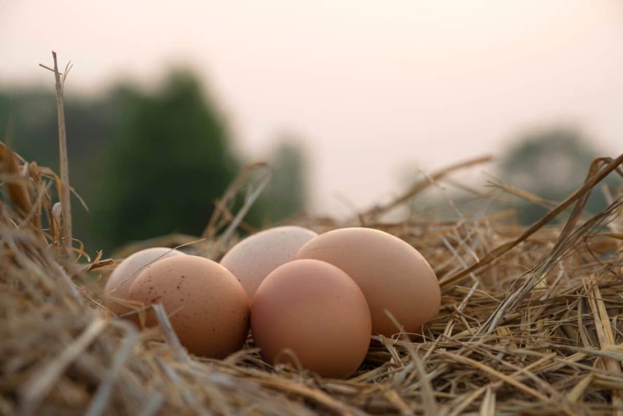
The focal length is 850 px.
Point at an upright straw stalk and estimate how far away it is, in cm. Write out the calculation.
Pixel: (63, 157)
Edges: (52, 50), (69, 256)
Apparent size = √((69 − 52)² + (256 − 50)²) = 207 px
Actual size ≈ 7.4 cm
Distance from the camera = focal length × actual size / apparent size = 850 × 7.4 / 207 = 30.4 cm
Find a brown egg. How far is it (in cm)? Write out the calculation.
Pixel: (382, 275)
Edges: (324, 233), (436, 315)
Apparent size = √((436 − 324)² + (315 − 233)²) = 139 px
Actual size ≈ 5.3 cm
Distance from the camera = focal length × actual size / apparent size = 850 × 5.3 / 139 = 32.4 cm
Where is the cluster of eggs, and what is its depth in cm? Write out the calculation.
Pixel: (287, 296)
Edges: (106, 288), (439, 296)
Apparent size = √((439 − 106)² + (296 − 288)²) = 333 px
Actual size ≈ 12.0 cm
Distance from the camera = focal length × actual size / apparent size = 850 × 12.0 / 333 = 30.6 cm
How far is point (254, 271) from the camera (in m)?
0.351
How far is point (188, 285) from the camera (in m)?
0.304
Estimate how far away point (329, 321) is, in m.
0.289
